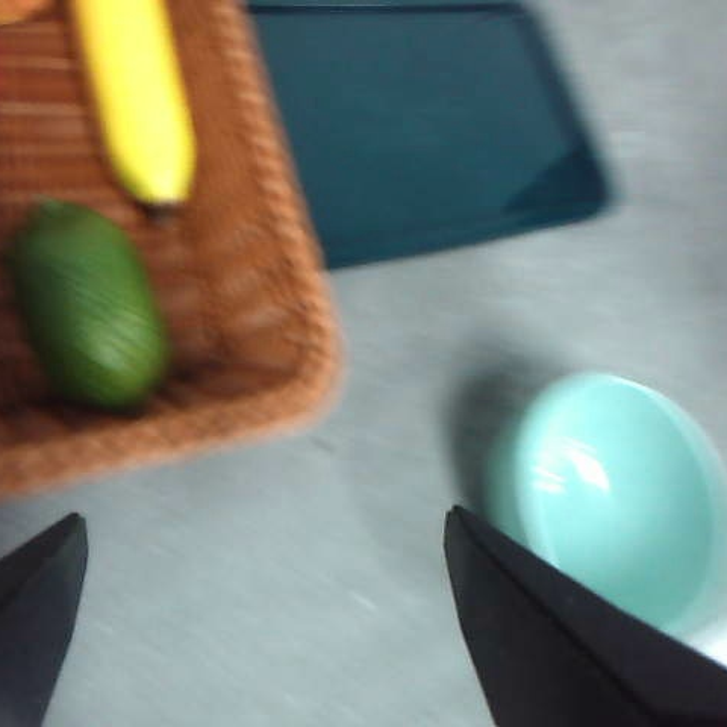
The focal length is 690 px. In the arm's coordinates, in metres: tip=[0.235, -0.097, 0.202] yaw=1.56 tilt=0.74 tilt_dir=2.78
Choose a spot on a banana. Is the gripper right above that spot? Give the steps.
Banana: pixel (127, 49)
Where the gripper would land: (141, 573)
Gap right in the image: about -0.025 m
Gap up in the image: about 0.214 m
Image right, in the arm's axes = (cos(yaw), sin(yaw)) = (cos(1.56), sin(1.56)) = (0.011, 1.000)
Image up, in the arm's axes = (-sin(yaw), cos(yaw)) = (-1.000, 0.011)
Move = gap right * image right + gap up * image up = -0.025 * (0.011, 1.000) + 0.214 * (-1.000, 0.011) = (-0.214, -0.023) m
Goal = tip + move = (0.235, -0.097) + (-0.214, -0.023) = (0.021, -0.120) m
Distance to move = sqrt((-0.214)^2 + (-0.023)^2) = 0.215 m
Lined up (within 0.02 m)? 0.215 >= 0.02, so no
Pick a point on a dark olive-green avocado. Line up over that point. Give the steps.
Dark olive-green avocado: pixel (91, 314)
Where the gripper would land: (141, 573)
Gap right in the image: about -0.031 m
Gap up in the image: about 0.088 m
Image right, in the arm's axes = (cos(yaw), sin(yaw)) = (cos(1.56), sin(1.56)) = (0.011, 1.000)
Image up, in the arm's axes = (-sin(yaw), cos(yaw)) = (-1.000, 0.011)
Move = gap right * image right + gap up * image up = -0.031 * (0.011, 1.000) + 0.088 * (-1.000, 0.011) = (-0.088, -0.030) m
Goal = tip + move = (0.235, -0.097) + (-0.088, -0.030) = (0.147, -0.127) m
Distance to move = sqrt((-0.088)^2 + (-0.030)^2) = 0.093 m
Already lined up (within 0.02 m)? 0.093 >= 0.02, so no
